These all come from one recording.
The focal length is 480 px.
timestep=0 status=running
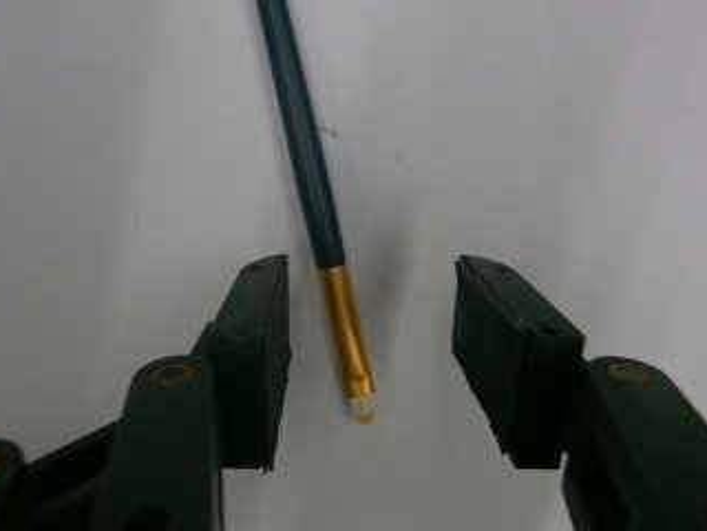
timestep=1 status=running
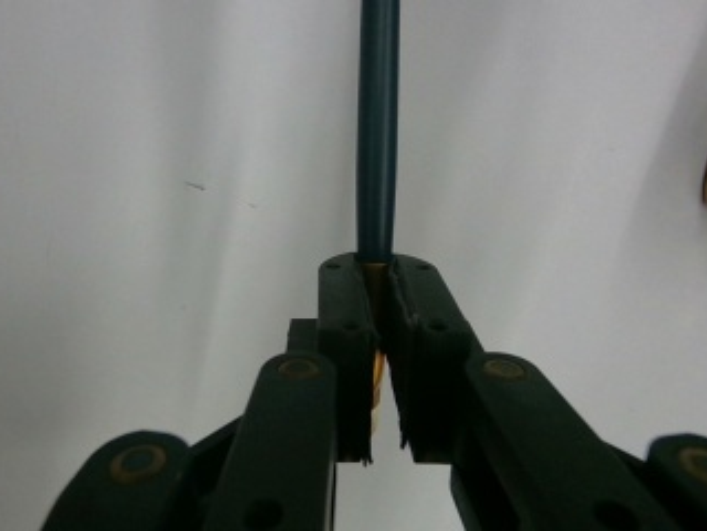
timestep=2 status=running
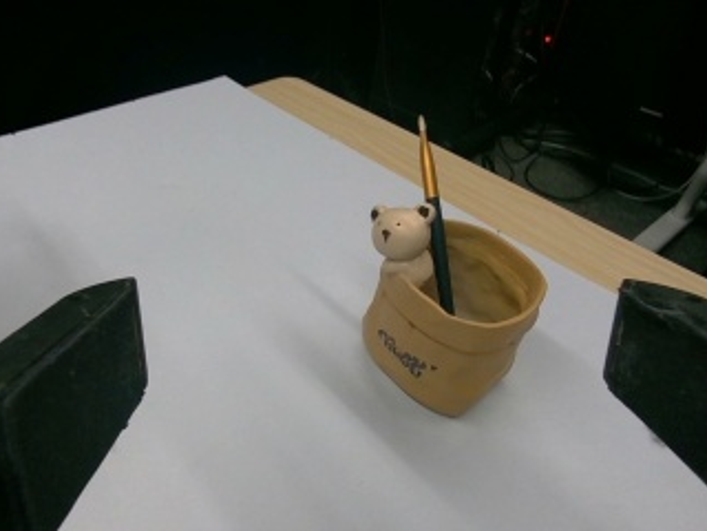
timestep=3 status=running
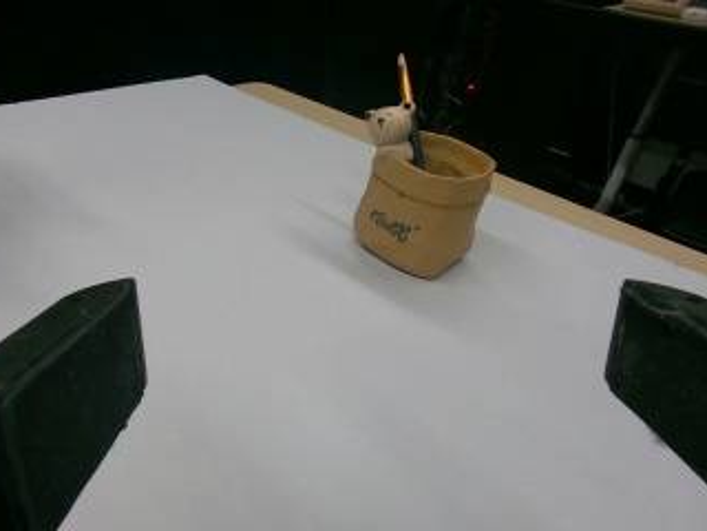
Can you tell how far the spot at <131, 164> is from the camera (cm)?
42.1
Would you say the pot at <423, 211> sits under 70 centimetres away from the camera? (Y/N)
Y
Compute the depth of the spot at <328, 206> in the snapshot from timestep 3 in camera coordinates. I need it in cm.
40.1
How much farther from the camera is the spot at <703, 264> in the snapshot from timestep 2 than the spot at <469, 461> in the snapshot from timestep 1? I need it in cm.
132.0
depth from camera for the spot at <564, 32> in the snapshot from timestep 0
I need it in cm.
12.2
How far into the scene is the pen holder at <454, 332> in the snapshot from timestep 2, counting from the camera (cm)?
21.5
